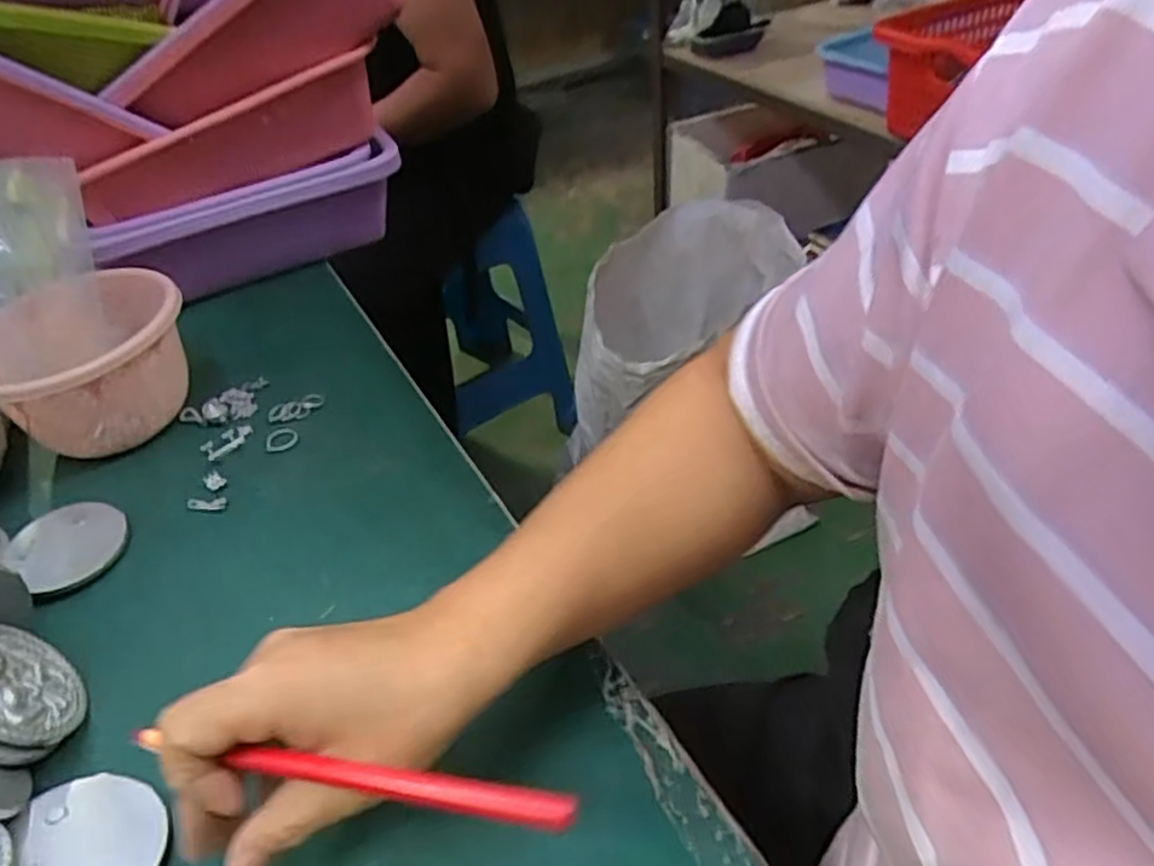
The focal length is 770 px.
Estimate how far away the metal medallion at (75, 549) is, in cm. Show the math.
Endpoints: (14, 570), (125, 514)
Real size ≈ 7.8 cm
Size in the image = √((125 − 14)² + (570 − 514)²) = 124 px
Depth = focal length × real size ÷ size in the image = 770 × 7.8 ÷ 124 = 48.4 cm
